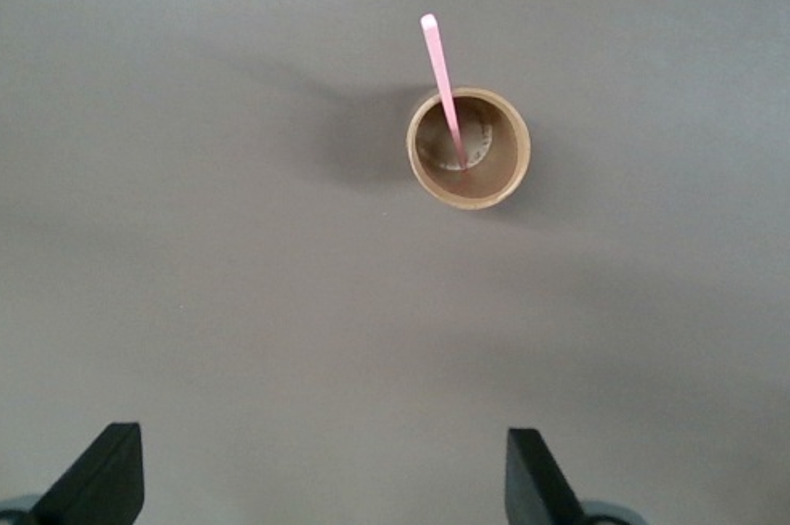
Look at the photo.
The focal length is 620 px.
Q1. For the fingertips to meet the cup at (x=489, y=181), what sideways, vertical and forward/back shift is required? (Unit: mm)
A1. 102 to the right, 50 up, 304 forward

